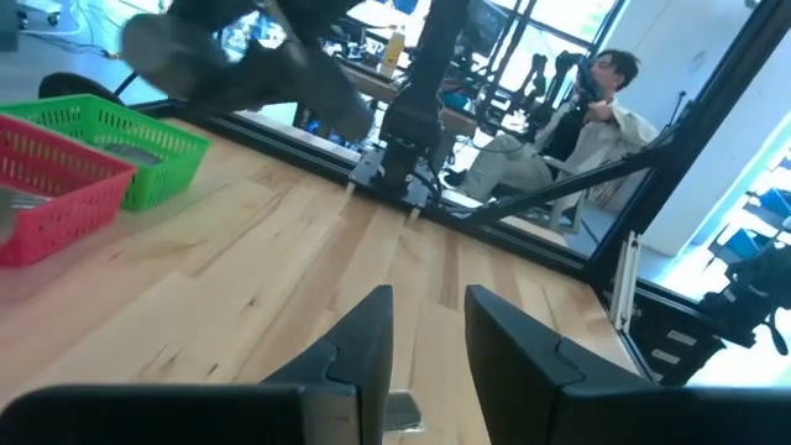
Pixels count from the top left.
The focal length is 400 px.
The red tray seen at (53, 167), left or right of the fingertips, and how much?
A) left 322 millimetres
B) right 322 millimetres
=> A)
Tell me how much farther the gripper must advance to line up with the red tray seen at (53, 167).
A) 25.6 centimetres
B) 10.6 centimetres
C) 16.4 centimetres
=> A)
